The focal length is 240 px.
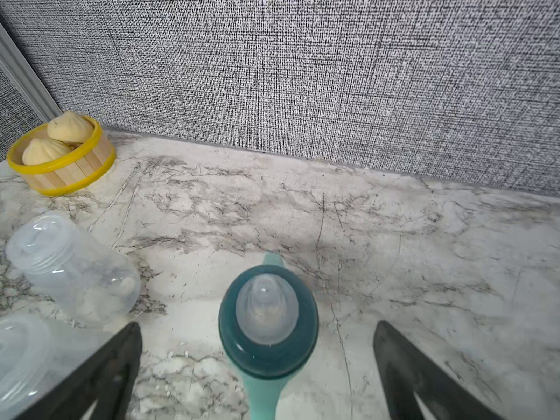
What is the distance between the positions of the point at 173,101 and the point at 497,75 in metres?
0.533

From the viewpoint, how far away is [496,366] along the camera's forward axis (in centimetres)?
26.7

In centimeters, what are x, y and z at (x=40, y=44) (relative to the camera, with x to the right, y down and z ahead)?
(-55.7, -35.9, 48.3)

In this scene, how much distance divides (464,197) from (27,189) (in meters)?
0.799

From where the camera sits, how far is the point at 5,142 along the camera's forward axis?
0.520 meters

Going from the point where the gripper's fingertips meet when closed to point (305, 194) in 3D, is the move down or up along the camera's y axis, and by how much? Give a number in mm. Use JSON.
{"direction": "up", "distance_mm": 75}

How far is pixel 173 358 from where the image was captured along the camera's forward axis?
0.259 m

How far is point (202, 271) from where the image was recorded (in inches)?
12.79

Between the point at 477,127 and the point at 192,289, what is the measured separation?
452 millimetres

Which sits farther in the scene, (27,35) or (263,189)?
(27,35)

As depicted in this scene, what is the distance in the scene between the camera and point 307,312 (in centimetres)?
15.5

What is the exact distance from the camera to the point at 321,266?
0.332 meters

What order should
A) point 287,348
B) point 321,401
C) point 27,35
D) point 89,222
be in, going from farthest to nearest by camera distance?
point 27,35
point 89,222
point 321,401
point 287,348

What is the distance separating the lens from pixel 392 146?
1.355ft

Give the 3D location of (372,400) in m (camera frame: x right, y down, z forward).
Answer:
(0.089, 0.174, 0.246)

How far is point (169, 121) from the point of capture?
1.718ft

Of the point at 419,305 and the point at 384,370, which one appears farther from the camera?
the point at 419,305

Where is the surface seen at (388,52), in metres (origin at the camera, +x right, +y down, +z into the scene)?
(0.145, -0.199, 0.328)

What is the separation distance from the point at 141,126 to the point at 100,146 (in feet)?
0.482

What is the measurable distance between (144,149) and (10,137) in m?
0.387

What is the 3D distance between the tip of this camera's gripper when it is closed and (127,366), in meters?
0.049

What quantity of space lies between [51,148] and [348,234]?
548 mm

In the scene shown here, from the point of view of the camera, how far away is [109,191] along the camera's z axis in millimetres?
420

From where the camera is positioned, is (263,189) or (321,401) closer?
(321,401)

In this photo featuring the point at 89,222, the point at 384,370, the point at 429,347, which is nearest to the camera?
the point at 384,370

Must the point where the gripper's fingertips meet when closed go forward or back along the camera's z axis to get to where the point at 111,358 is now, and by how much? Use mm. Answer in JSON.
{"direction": "back", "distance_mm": 23}

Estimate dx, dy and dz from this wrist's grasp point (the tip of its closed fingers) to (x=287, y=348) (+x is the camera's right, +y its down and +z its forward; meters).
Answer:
(0.013, 0.029, 0.048)
